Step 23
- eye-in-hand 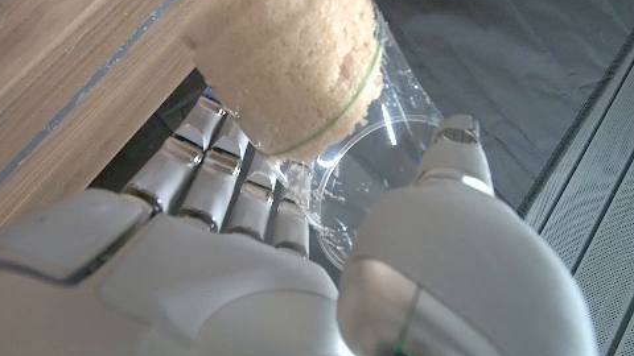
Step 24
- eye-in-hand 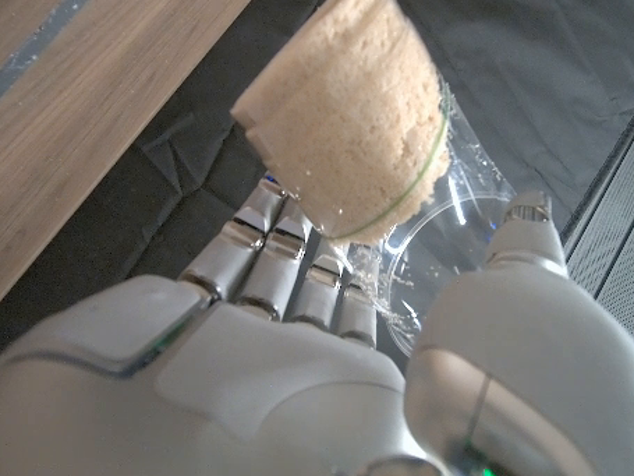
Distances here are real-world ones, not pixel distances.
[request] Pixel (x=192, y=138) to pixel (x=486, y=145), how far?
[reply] Approx. 604 mm.
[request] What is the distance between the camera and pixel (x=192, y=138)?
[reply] Approx. 535 mm.
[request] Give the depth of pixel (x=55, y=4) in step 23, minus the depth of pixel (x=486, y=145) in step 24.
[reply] -493 mm.
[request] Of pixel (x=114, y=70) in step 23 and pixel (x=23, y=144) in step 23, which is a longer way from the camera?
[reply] Pixel (x=114, y=70) in step 23.
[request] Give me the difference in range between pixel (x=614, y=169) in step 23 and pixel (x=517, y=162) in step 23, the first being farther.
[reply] Approx. 694 mm.
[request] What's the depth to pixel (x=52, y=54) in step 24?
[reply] Approx. 263 mm.
